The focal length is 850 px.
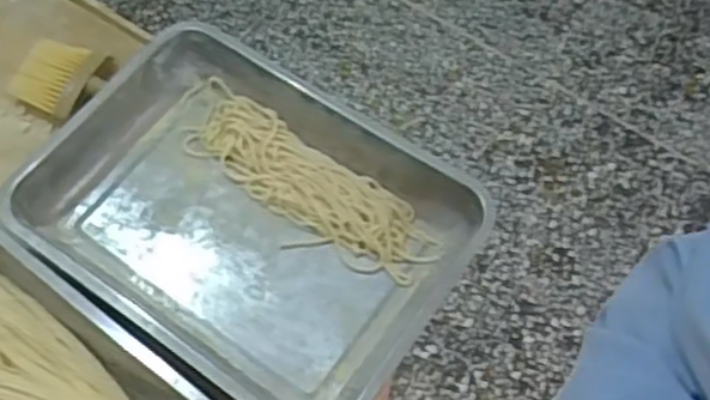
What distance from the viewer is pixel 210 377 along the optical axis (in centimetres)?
69.5

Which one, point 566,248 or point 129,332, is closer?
point 129,332

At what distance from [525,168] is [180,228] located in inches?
35.24

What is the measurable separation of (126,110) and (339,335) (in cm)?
31.0

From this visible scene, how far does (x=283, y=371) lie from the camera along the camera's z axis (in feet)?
2.492

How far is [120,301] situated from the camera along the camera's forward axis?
73.1 cm

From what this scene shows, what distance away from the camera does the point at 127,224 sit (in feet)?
2.691

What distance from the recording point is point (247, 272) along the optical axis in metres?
0.804

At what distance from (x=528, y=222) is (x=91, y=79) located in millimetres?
892

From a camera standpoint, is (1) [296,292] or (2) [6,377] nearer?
(2) [6,377]

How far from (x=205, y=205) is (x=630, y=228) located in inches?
36.47

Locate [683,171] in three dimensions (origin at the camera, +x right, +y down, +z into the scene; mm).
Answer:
(590, -51, 1573)

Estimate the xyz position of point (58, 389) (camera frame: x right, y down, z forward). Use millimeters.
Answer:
(-253, 161, 713)

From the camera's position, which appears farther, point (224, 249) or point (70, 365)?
point (224, 249)

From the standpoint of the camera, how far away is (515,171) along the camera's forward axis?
1574mm

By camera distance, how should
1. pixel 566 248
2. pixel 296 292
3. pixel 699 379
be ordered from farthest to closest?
pixel 566 248
pixel 296 292
pixel 699 379

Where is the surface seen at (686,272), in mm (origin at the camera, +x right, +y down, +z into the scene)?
(125, 27, 329)

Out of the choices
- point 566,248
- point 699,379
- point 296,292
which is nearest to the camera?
point 699,379

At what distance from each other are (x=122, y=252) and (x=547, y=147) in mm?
989

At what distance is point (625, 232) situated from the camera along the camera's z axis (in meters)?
1.516

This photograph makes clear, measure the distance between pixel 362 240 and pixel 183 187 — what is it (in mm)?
189

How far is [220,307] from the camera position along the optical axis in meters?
0.786

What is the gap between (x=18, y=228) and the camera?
0.735 m
